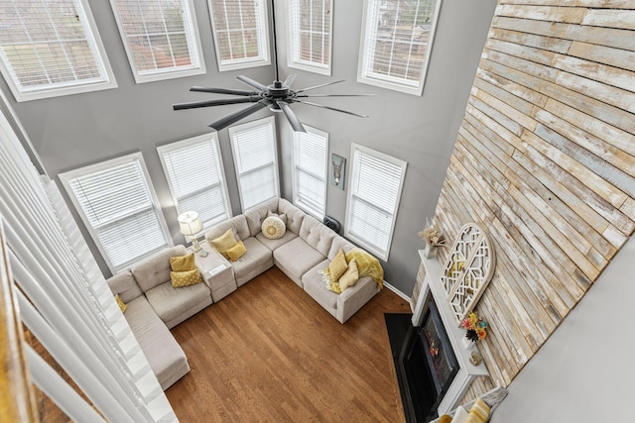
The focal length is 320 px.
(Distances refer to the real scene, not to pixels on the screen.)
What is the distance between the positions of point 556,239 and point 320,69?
4.13 m

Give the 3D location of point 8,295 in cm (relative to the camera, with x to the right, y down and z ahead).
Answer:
(-37, 10, 39)

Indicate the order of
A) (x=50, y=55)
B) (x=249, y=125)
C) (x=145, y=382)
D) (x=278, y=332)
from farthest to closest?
1. (x=249, y=125)
2. (x=278, y=332)
3. (x=50, y=55)
4. (x=145, y=382)

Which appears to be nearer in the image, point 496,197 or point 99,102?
point 496,197

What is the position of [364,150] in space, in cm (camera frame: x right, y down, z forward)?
(74, -96, 509)

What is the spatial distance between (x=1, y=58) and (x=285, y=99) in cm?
339

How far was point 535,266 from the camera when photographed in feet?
7.78

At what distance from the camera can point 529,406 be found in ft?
7.24

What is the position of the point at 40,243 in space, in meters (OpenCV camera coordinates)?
(-0.96, 0.11, 1.12)

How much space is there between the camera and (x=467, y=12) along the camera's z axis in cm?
339

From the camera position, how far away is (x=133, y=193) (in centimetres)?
507

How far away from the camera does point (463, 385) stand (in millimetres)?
3215

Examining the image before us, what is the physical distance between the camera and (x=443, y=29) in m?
3.65

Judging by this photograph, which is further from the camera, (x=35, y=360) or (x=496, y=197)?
(x=496, y=197)

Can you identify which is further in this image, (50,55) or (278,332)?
(278,332)

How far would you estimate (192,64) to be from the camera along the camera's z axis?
16.2 ft

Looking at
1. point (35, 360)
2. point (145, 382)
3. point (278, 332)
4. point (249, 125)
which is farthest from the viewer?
point (249, 125)

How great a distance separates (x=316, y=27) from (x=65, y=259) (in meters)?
4.71

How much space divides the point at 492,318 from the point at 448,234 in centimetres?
123

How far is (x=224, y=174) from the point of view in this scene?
6066mm

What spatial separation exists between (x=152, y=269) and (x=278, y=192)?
299 cm

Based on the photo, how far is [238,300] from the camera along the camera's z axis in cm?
560

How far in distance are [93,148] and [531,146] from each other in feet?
16.6
